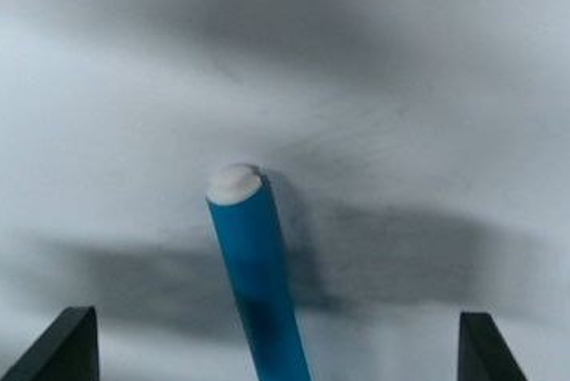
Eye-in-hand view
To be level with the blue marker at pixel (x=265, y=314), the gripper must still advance 10 millimeters.
